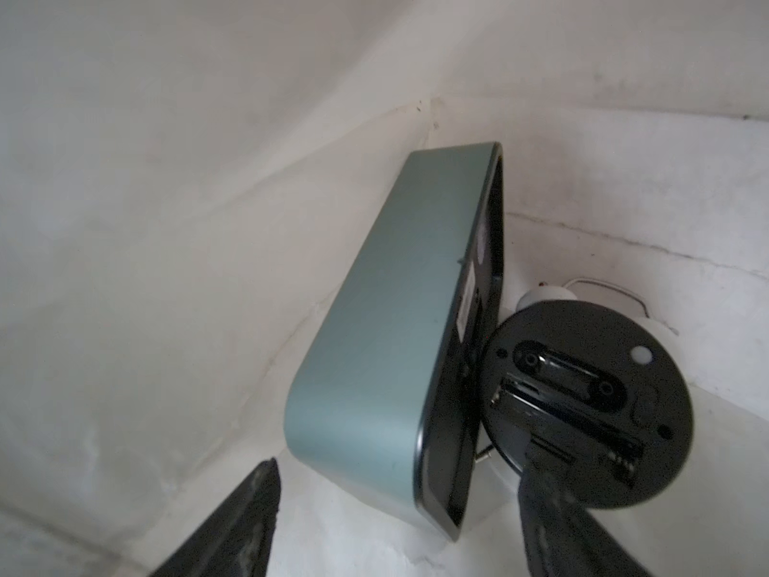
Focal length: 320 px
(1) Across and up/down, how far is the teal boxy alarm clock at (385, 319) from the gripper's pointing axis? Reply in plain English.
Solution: It's 0.2 inches to the left and 1.2 inches up.
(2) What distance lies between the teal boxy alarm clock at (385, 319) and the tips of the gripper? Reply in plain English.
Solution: 1.7 inches away.
